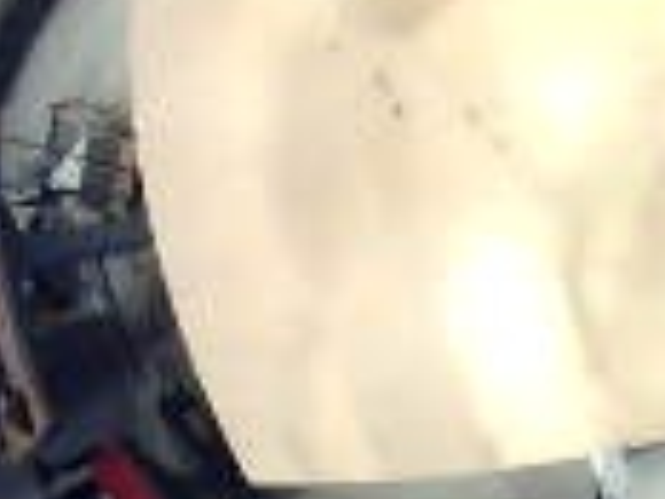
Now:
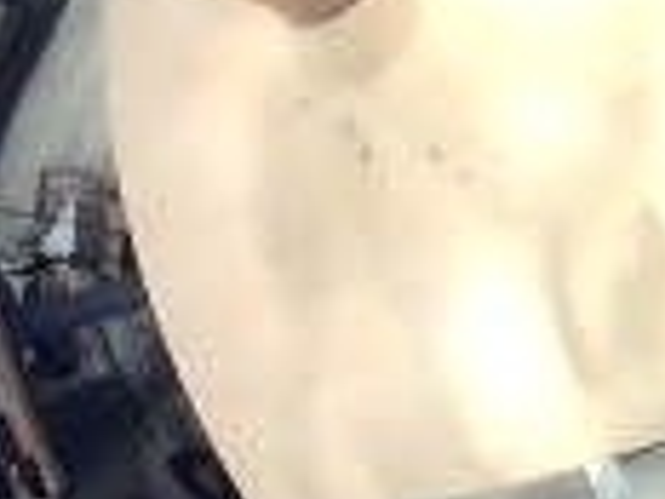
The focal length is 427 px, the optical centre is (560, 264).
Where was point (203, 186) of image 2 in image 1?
[223, 128]
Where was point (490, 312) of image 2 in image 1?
[511, 286]
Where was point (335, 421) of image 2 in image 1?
[337, 382]
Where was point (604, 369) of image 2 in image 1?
[622, 358]
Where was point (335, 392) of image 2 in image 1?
[340, 353]
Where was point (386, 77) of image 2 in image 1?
[428, 31]
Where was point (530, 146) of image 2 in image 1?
[572, 118]
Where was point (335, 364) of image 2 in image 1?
[343, 323]
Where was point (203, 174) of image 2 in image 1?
[224, 116]
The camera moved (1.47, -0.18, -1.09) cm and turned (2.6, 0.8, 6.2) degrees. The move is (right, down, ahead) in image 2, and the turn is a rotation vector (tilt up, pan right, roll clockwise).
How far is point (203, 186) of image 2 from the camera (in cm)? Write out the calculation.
Match in image 1: (223, 128)
Lens distortion: too large to triangulate
Depth ~ 30.9 cm
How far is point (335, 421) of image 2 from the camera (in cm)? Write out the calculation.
Match in image 1: (337, 382)
Lens distortion: too large to triangulate
Depth ~ 33.2 cm
